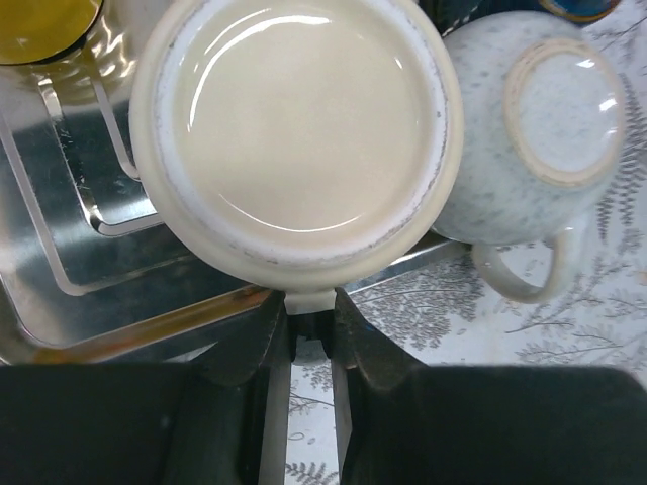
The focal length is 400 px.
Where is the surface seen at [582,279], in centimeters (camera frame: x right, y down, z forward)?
(17.6, 2.2, 25.8)

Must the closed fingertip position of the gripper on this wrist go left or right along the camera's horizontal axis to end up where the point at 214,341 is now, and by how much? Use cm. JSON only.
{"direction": "left", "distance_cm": 4.9}

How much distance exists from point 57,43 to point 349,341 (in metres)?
0.183

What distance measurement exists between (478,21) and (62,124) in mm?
184

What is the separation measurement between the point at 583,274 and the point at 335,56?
246 millimetres

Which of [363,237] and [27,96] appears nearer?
[363,237]

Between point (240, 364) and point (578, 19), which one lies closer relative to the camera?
point (240, 364)

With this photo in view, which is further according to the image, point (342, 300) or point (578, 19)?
point (578, 19)

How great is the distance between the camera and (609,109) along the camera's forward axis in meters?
0.145

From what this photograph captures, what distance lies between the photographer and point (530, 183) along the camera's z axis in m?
0.141

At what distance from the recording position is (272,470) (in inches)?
3.06

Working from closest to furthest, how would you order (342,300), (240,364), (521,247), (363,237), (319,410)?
(240,364) < (363,237) < (342,300) < (319,410) < (521,247)

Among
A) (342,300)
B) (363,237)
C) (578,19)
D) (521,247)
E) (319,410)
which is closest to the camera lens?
(363,237)

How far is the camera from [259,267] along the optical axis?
9.7 centimetres

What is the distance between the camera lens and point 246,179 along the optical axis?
95mm

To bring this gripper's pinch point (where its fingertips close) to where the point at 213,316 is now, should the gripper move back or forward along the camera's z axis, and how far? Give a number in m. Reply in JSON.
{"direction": "forward", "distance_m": 0.048}

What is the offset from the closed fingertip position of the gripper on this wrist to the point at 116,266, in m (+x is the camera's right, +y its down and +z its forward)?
(-0.094, -0.008, 0.040)

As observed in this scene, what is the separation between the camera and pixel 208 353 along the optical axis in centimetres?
8.4

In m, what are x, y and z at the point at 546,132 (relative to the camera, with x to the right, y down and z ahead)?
(0.082, -0.040, 0.139)

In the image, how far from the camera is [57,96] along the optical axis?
7.07 inches

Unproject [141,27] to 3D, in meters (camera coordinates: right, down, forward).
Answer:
(-0.083, -0.104, 0.186)

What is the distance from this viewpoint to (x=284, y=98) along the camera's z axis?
3.69 inches

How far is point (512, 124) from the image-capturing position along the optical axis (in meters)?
0.136

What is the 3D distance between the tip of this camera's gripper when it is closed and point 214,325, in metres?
0.071

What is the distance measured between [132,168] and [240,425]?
0.169 m

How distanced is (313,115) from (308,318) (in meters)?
0.057

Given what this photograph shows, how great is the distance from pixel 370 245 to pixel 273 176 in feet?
0.094
